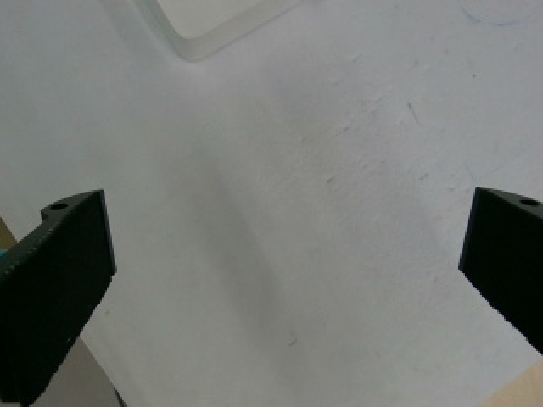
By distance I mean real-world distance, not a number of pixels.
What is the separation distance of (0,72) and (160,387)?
197 mm

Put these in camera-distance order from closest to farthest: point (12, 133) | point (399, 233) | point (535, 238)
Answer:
point (535, 238), point (12, 133), point (399, 233)

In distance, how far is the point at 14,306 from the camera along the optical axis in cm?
5.9

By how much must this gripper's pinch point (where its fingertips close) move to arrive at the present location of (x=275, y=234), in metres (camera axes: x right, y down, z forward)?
(0.000, 0.012, 0.104)

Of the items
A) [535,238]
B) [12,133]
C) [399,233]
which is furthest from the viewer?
[399,233]

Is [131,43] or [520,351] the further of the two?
[520,351]

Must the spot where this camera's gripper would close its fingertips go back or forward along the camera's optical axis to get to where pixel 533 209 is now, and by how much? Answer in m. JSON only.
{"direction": "back", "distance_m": 0.028}

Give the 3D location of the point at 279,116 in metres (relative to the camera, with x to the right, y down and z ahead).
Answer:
(0.004, -0.051, 0.218)

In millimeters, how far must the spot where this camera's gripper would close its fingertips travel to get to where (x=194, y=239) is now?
108

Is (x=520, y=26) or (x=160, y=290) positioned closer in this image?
(x=160, y=290)

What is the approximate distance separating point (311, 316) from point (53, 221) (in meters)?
0.173

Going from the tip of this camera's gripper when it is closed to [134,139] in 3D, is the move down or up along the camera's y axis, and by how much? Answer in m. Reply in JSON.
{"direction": "up", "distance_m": 0.042}

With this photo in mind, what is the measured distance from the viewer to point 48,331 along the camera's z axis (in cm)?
6.8

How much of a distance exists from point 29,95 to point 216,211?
121mm

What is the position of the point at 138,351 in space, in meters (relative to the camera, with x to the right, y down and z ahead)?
(-0.075, 0.084, 0.203)

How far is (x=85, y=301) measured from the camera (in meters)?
0.082

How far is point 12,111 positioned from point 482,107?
27.9 cm

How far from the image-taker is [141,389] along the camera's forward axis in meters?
0.203

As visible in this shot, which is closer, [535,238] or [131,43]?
[535,238]

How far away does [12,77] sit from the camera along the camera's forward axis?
19.3 centimetres

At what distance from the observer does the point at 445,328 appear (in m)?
0.234

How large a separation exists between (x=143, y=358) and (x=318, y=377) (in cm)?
10.2

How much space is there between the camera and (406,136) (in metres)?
0.231

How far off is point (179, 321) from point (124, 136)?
10.9 centimetres

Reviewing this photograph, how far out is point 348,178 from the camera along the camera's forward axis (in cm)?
22.5

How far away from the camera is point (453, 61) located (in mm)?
237

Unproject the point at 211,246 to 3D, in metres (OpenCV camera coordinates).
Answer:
(-0.035, 0.025, 0.211)
